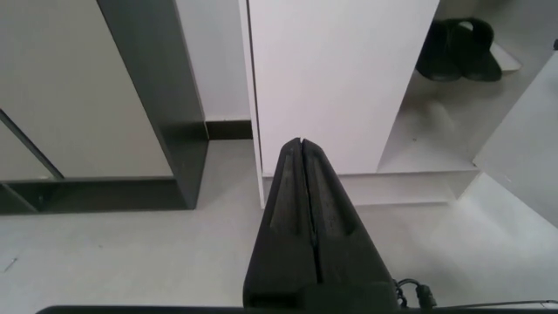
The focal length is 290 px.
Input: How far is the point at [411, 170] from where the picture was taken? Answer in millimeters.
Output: Estimated at 541 mm.
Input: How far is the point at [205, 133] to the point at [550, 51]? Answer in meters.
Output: Best guess: 0.680 m.
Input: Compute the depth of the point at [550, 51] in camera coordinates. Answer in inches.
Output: Maybe 15.2 in.
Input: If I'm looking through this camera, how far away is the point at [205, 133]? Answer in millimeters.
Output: 752 mm, roughly.
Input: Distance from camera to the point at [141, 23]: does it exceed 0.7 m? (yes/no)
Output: No.
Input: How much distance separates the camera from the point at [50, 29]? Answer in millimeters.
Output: It's about 349 mm away.
